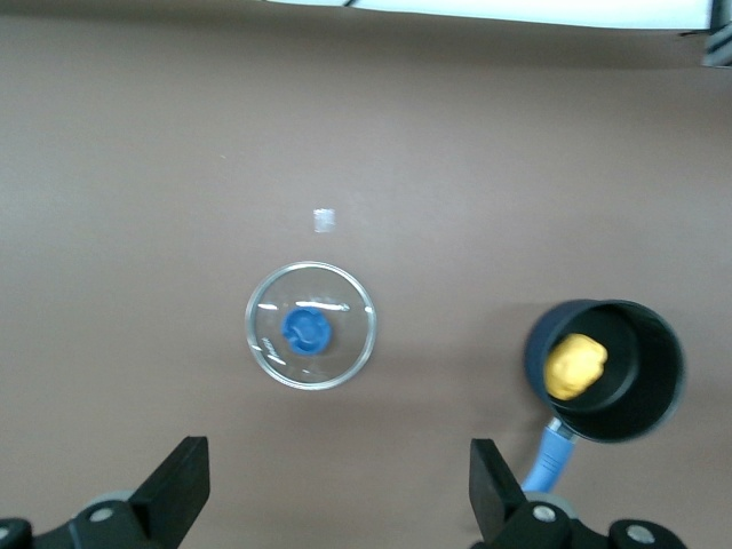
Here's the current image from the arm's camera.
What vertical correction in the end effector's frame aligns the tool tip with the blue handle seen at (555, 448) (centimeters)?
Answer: down 16.6 centimeters
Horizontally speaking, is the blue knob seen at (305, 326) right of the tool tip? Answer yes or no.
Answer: no
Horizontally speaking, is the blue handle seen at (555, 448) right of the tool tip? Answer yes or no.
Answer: yes
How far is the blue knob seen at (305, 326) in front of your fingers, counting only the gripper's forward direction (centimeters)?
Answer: ~37.6 centimeters
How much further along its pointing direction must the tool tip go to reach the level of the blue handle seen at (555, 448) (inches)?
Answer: ~13.3 inches
